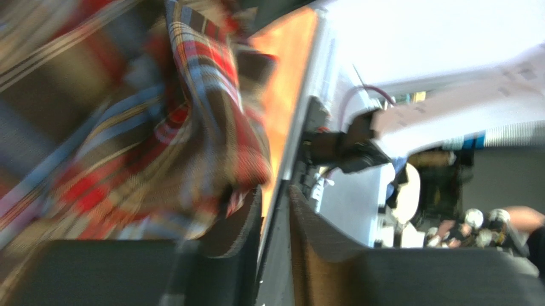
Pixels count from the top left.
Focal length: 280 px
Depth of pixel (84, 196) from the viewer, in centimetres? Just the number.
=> 20.1
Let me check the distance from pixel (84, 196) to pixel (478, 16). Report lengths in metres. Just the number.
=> 0.673
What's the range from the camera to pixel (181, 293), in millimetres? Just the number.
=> 31
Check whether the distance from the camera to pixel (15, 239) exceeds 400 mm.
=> No
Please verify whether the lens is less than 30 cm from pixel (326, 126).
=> No
